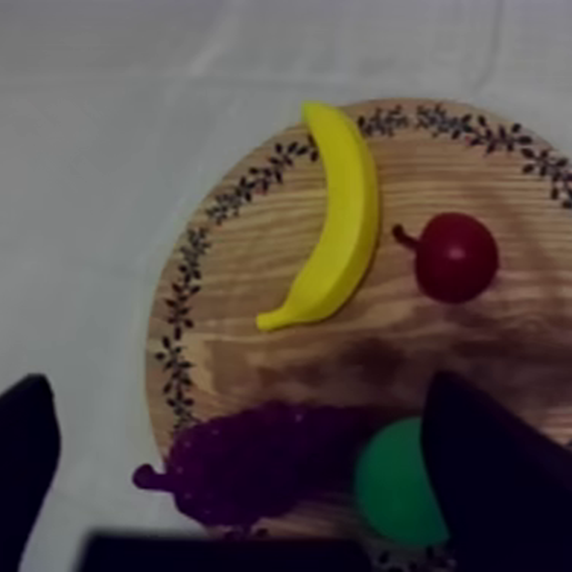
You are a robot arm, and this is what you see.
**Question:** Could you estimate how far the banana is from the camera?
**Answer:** about 33.7 cm

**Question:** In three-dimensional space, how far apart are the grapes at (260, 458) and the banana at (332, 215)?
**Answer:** about 14.3 cm

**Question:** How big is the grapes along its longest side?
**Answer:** about 12.2 cm

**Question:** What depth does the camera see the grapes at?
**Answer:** about 31.5 cm

